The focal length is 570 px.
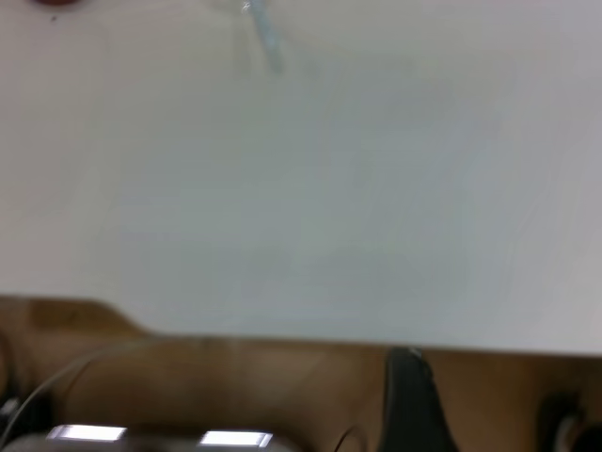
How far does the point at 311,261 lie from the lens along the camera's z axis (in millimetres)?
477

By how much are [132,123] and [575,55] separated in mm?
384

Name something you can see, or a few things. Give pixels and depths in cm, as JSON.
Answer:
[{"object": "spoon", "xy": [268, 39], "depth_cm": 50.7}]

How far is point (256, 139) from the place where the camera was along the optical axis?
495 mm

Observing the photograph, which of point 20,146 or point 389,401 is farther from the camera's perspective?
point 20,146

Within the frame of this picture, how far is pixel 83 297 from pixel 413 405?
431mm

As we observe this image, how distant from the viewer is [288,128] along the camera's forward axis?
495 mm

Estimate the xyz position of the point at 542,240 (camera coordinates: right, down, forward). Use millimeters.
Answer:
(201, 7, 471)

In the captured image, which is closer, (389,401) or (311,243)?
(389,401)

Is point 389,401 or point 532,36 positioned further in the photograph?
point 532,36

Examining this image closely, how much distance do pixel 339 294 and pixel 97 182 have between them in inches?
8.99

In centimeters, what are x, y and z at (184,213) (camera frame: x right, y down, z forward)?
(-9.5, -1.6, 48.8)

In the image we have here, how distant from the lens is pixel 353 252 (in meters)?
0.477

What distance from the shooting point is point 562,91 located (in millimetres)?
487

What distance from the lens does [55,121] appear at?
505mm

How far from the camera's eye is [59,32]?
20.42 inches

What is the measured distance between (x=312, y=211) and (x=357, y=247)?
0.048 metres

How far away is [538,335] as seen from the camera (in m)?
0.459
